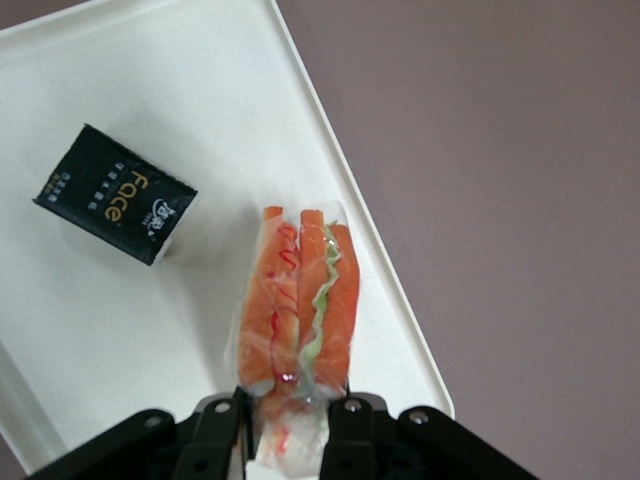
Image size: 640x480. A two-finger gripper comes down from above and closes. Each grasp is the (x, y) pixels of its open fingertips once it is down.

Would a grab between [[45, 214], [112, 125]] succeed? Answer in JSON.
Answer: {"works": true}

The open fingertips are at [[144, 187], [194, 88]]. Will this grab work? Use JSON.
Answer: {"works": false, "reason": "finger_hits_object"}

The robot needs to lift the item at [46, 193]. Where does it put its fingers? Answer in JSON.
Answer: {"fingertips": [[95, 250], [160, 148]]}

